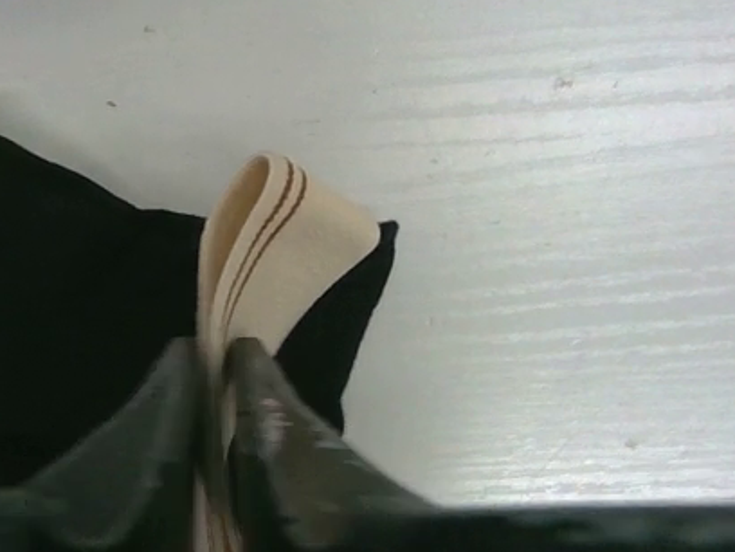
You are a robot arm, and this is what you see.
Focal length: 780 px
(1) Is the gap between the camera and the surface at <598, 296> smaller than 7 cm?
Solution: no
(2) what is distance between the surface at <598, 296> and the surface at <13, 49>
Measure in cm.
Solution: ~15.6 cm
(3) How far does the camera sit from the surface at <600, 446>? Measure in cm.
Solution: ~18.2 cm
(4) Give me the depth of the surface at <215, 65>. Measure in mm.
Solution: ~188 mm
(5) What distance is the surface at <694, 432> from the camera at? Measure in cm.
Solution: ~18.1 cm
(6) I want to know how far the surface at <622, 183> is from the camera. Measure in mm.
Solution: ~183 mm
